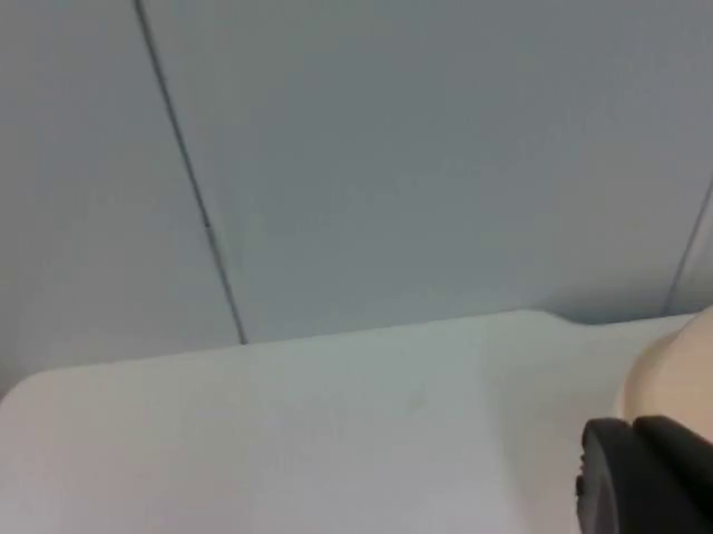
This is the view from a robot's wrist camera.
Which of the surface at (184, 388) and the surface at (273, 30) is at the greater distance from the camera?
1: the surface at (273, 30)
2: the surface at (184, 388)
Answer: 2
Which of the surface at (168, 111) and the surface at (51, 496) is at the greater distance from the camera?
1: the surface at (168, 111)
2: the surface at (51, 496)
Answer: 2
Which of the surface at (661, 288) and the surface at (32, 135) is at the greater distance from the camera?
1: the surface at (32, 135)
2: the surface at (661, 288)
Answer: 2
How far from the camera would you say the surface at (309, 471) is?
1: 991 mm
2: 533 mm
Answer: 2
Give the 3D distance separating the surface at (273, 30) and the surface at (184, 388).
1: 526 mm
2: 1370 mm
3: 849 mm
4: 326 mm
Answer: 4
